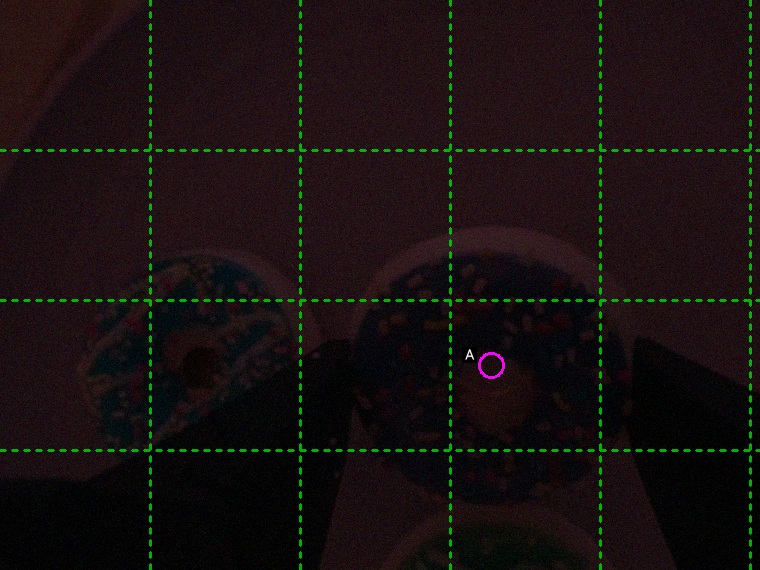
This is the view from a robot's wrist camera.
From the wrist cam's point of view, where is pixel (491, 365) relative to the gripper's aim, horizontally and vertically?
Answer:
Left by 0.1 centimetres; up by 0.8 centimetres.
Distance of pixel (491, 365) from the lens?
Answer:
9.5 centimetres.
